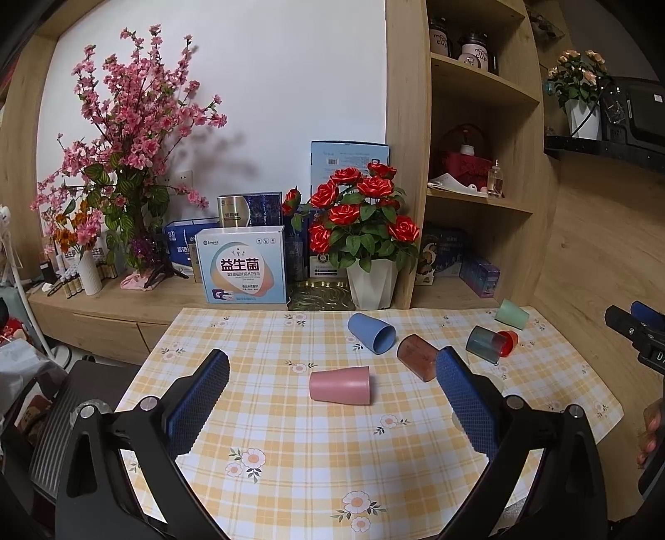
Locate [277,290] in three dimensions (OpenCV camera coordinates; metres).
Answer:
(-0.166, 0.044, 0.790)

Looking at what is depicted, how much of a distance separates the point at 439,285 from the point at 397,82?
2.532 ft

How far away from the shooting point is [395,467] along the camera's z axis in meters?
0.309

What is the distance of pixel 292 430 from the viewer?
0.379m

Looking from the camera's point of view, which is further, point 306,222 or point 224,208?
point 306,222

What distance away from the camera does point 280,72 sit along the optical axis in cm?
73.2

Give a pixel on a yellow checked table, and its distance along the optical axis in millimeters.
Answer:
(290, 448), 343 millimeters

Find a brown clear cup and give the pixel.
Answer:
(417,357)

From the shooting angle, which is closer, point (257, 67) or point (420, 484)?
point (420, 484)

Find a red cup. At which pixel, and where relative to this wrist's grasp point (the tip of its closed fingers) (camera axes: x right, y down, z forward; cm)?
(509, 344), offset (44.4, 13.5, 37.5)

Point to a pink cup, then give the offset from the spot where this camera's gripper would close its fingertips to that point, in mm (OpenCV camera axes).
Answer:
(340, 385), offset (16, 153, 282)

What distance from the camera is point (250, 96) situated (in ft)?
2.514

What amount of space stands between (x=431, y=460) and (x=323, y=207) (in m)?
0.568

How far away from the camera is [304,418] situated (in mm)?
403

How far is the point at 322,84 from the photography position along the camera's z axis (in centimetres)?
76.2

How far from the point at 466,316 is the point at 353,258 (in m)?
0.404

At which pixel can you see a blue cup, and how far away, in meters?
(371, 332), 0.550 meters

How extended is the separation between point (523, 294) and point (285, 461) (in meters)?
0.918

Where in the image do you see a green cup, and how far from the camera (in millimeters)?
(512,314), 629 millimeters

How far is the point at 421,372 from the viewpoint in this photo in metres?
0.479

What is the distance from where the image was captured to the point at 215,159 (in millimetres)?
867

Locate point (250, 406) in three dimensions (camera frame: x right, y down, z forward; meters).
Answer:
(-0.150, 0.243, 0.416)

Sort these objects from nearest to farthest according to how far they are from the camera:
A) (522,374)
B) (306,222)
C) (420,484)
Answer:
(420,484) < (522,374) < (306,222)
